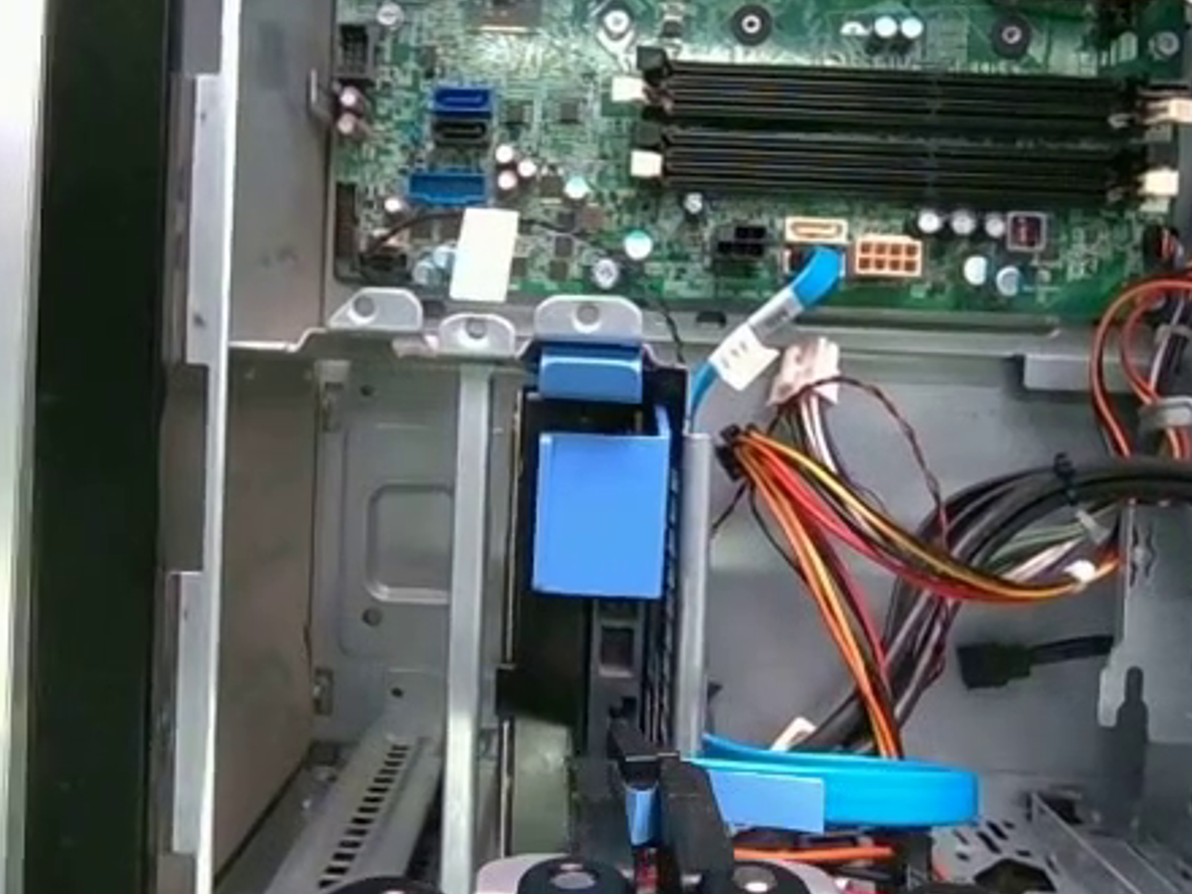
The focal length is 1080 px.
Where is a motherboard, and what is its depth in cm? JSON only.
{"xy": [673, 9], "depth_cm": 31.3}
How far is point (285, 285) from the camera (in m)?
0.286
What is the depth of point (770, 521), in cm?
27.6
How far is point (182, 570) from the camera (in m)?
0.167
